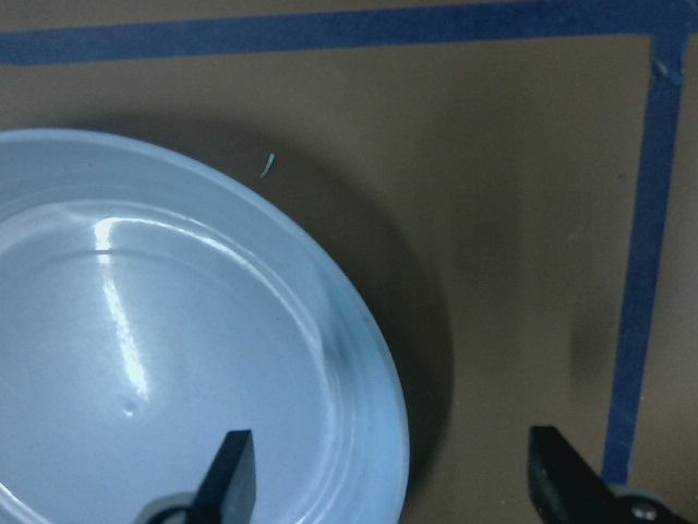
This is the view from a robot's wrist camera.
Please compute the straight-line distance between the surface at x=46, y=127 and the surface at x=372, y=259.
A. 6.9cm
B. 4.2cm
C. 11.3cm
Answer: C
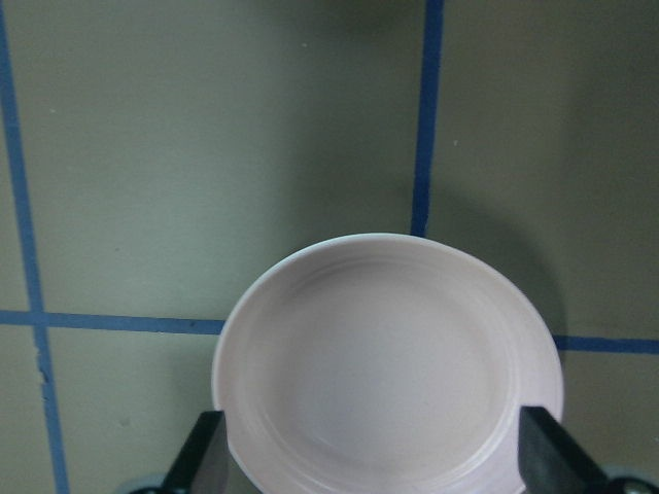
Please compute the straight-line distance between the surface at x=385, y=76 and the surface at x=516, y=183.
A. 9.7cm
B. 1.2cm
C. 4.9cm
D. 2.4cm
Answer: A
